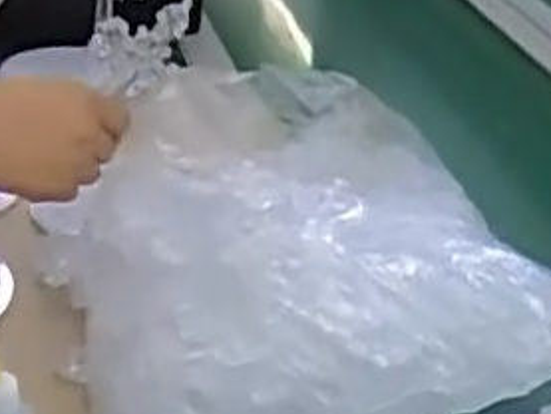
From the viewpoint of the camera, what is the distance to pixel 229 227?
22.87 inches

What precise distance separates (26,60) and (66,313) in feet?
1.173

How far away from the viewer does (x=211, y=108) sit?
67.6 cm

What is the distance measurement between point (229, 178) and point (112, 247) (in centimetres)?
8.0

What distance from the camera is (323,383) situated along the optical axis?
1.752 feet

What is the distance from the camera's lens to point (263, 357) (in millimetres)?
533

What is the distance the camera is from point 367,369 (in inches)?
21.01

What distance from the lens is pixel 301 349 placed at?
53.1 centimetres

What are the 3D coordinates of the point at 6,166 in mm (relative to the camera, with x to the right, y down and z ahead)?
(-160, -24, 699)

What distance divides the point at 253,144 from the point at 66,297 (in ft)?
0.514

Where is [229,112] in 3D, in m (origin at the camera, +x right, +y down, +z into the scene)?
(-0.027, -0.055, 0.682)

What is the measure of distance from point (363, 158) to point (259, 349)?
209mm

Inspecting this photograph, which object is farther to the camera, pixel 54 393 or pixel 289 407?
pixel 54 393

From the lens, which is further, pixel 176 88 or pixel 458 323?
pixel 176 88

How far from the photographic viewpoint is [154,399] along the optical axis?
0.542 metres

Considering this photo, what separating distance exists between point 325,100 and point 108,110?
0.418 feet

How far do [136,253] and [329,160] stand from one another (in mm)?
165

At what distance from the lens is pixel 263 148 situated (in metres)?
0.714

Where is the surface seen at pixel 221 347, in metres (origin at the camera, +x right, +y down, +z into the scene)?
(-0.025, 0.064, 0.536)

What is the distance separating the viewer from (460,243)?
0.553 metres
